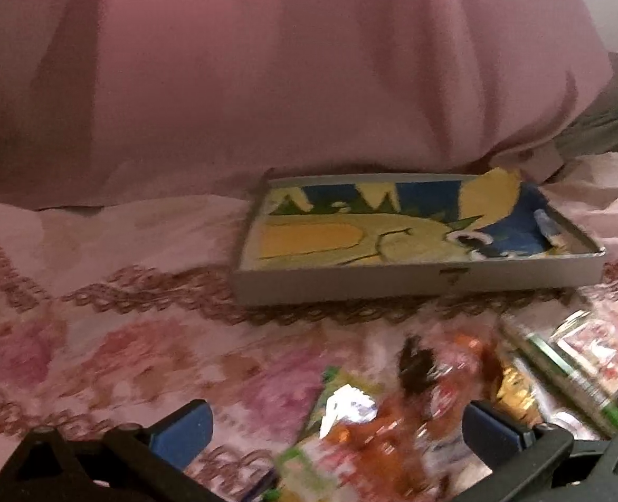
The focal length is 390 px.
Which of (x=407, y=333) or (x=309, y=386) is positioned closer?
(x=309, y=386)

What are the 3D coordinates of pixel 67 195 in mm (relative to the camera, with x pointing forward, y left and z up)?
(661, 475, 126)

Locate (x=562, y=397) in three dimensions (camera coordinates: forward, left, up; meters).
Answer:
(0.216, -0.176, -0.097)

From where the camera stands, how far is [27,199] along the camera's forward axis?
656mm

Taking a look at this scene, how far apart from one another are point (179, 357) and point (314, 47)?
518 millimetres

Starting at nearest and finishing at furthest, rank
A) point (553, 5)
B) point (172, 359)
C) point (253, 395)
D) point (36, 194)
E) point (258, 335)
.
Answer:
point (253, 395), point (172, 359), point (258, 335), point (553, 5), point (36, 194)

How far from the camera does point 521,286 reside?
31.2 centimetres

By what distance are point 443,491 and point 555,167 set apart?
60.7 centimetres

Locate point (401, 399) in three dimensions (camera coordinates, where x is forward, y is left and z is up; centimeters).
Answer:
(22.3, -5.7, -9.0)

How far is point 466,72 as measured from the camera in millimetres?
504

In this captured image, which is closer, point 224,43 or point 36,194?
point 224,43

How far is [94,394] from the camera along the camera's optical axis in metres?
0.274

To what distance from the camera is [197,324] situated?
0.339 meters

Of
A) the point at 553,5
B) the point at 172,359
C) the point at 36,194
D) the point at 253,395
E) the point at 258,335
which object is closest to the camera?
the point at 253,395

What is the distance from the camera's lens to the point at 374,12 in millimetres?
524

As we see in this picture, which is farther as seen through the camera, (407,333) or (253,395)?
(407,333)

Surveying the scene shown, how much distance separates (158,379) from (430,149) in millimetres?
503

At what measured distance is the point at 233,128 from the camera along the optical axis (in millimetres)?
643

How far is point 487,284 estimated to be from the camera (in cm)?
31.1

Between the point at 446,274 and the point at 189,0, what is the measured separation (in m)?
0.572

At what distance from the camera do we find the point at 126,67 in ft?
1.838

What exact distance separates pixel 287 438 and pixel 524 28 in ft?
2.023

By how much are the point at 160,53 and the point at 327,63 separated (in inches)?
10.87
